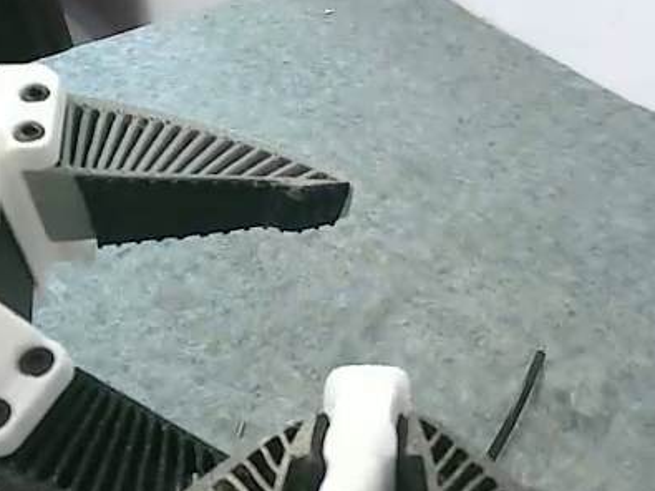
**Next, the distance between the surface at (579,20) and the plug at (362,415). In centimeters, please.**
~56.0 cm

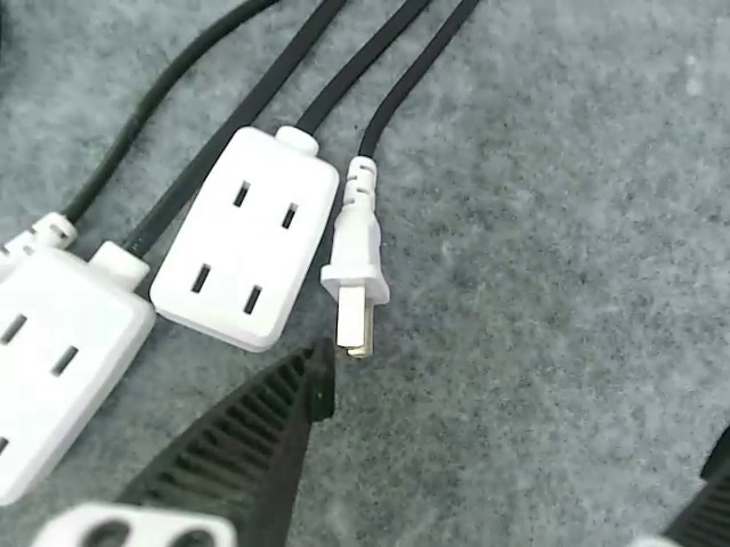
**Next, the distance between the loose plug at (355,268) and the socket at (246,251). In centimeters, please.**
~2.5 cm

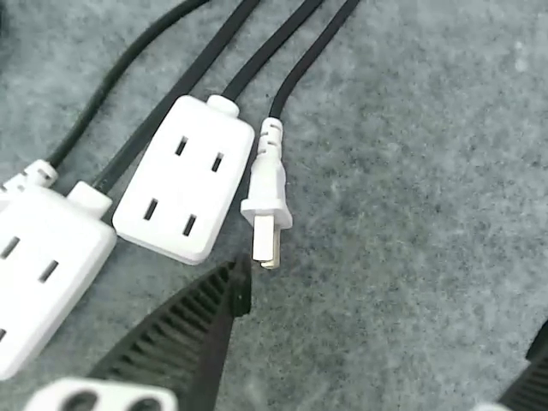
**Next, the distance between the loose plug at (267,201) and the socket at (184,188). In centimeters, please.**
~2.6 cm

